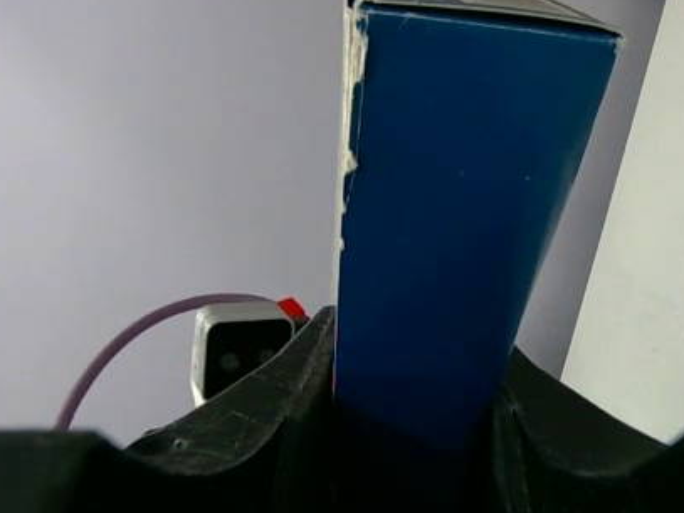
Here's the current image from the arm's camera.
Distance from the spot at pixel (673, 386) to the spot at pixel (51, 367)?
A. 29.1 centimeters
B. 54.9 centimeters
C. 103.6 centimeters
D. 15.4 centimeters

B

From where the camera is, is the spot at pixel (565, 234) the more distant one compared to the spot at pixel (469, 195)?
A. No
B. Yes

B

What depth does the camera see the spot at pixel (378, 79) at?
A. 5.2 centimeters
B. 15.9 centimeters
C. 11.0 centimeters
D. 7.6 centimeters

D

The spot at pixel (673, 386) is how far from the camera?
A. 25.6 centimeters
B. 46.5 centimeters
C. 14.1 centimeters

B

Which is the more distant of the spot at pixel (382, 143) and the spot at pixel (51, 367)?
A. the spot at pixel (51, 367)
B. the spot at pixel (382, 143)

A

